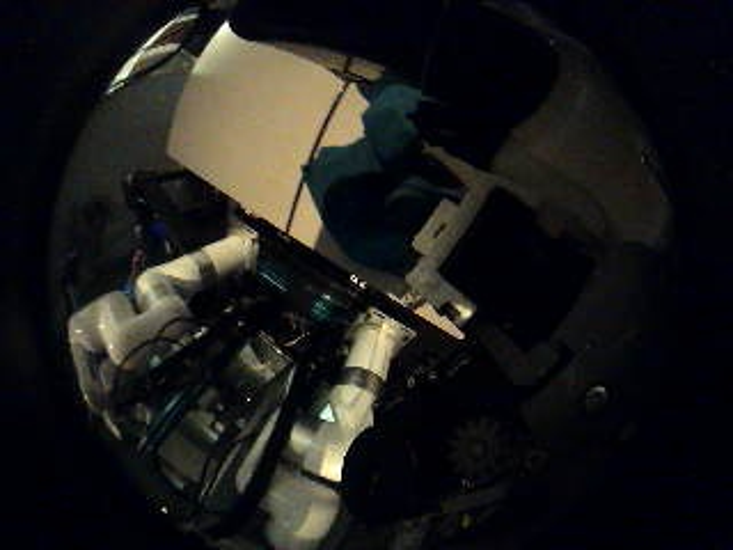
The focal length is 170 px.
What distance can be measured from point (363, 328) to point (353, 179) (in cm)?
33.3

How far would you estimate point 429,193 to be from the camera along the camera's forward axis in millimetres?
132

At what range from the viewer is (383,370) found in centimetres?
33.1

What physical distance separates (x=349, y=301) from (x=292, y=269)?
0.171 m

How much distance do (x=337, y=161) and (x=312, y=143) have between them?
6.7 centimetres

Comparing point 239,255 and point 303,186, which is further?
point 239,255

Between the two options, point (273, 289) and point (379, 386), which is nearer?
point (379, 386)

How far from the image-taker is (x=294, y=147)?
0.251m

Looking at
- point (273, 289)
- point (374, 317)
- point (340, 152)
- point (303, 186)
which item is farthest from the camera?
point (273, 289)

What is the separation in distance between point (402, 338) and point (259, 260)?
0.439 meters

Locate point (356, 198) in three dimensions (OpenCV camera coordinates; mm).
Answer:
(-11, -109, 245)

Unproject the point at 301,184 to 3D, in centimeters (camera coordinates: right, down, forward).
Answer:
(-11.1, -15.5, 27.9)

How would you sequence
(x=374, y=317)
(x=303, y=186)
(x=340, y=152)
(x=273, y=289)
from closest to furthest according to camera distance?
(x=340, y=152) < (x=303, y=186) < (x=374, y=317) < (x=273, y=289)

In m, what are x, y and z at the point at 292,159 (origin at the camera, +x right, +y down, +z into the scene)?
(-0.127, -0.201, 0.261)

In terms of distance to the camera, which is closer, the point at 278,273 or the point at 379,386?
the point at 379,386

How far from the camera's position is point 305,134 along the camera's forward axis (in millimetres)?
237

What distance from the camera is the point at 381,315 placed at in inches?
15.57

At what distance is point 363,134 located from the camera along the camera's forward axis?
21.9 cm

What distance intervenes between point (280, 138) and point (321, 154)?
106 millimetres

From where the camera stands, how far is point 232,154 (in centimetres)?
28.7

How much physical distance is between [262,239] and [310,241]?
0.639ft

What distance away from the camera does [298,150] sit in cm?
25.2

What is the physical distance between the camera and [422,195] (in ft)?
0.445
